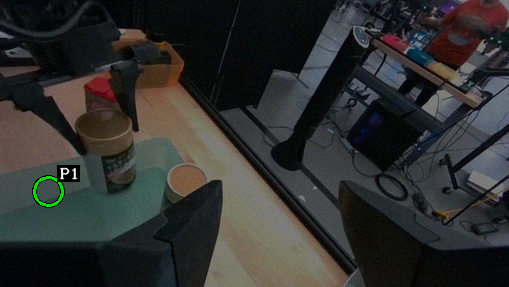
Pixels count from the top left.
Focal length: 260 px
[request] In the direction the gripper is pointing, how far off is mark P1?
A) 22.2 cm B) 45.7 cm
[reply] A)
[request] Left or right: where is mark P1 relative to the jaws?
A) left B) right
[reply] A)
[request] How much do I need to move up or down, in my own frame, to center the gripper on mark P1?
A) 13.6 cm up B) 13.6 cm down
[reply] B)
